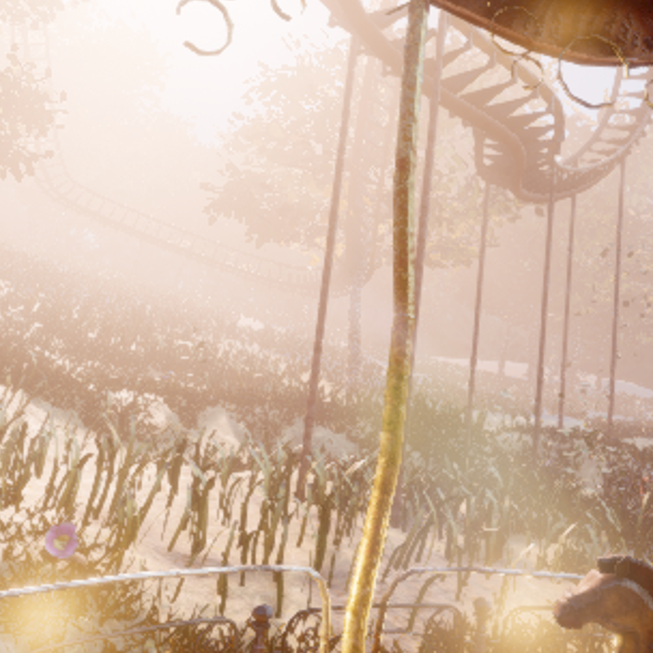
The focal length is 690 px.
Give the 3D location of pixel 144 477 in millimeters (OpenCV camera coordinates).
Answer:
(-2963, 2381, 11667)

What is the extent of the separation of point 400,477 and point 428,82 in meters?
7.72

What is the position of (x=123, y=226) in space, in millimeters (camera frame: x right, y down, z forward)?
(-14938, -7656, 50243)

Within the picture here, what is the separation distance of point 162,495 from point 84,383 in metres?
8.76

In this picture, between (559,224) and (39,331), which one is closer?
(39,331)

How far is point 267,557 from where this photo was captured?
8808 millimetres

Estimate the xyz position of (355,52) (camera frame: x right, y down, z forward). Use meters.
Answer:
(0.61, -5.73, 13.64)

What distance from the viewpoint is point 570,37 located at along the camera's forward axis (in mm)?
3340

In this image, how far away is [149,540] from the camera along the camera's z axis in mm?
8927

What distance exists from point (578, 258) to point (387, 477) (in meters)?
73.7

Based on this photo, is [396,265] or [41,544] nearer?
[396,265]

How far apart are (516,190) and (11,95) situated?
19.6 m

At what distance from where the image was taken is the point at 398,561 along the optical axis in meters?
9.73

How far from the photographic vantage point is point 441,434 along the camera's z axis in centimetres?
2354

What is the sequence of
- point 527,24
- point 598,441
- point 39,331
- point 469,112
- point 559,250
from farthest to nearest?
point 559,250
point 598,441
point 39,331
point 469,112
point 527,24

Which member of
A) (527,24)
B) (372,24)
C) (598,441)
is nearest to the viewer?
(527,24)

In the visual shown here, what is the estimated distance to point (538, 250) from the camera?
70.1m

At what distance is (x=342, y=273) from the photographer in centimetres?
3989

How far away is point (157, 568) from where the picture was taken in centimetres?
805

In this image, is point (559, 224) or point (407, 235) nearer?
point (407, 235)

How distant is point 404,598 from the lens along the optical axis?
9175 millimetres

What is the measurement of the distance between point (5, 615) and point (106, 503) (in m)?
3.83

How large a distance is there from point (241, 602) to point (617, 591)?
242 inches
